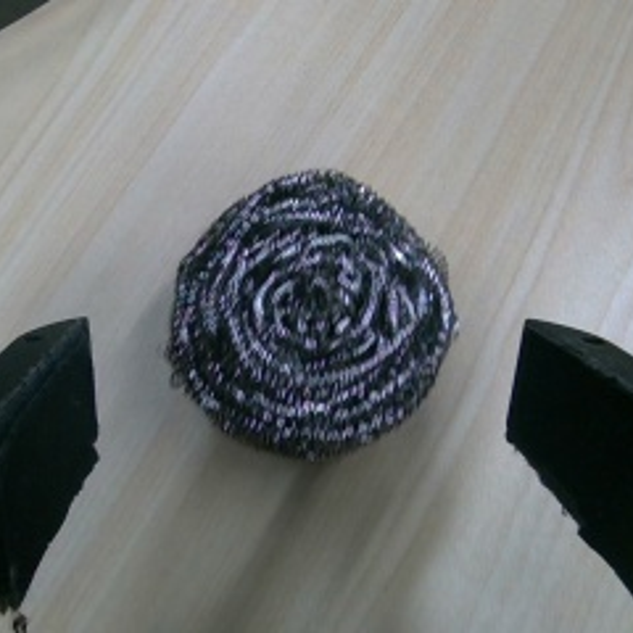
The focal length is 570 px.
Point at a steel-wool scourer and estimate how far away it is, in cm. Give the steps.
Location: (315, 315)
Edge pixels: (211, 419), (408, 221)
Size in the image = sqrt((408 - 211)**2 + (419 - 221)**2) = 279 px
Actual size ~ 5.6 cm
Distance from the camera = focal length * actual size / size in the image = 570 * 5.6 / 279 = 11.4 cm
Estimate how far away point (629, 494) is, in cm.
7.3
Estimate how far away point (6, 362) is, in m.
0.083
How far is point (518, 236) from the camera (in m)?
0.153
